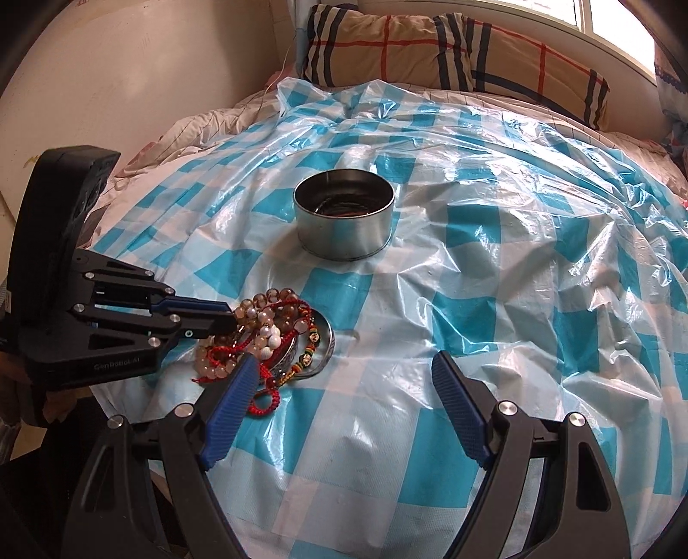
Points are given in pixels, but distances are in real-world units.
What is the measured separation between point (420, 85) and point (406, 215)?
74.3cm

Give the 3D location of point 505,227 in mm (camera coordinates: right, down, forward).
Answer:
(146, -56, 206)

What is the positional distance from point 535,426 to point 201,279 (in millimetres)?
262

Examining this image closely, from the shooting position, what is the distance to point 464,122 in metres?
0.47

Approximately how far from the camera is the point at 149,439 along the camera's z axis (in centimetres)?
5.7

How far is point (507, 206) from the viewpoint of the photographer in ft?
0.73

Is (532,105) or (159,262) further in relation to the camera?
(532,105)

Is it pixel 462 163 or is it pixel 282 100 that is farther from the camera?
pixel 282 100

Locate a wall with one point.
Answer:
[129,78]

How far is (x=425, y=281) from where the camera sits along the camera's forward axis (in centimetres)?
21.0

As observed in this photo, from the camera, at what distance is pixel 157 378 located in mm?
139

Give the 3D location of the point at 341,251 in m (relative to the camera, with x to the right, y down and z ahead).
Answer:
(-0.003, -0.033, 0.237)

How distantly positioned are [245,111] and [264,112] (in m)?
0.11

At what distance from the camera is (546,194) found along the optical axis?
253mm

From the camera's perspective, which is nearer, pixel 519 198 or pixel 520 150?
pixel 519 198

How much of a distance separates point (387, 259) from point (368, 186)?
9.2 centimetres

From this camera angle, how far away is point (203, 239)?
0.27m

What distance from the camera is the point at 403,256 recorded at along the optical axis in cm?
23.2
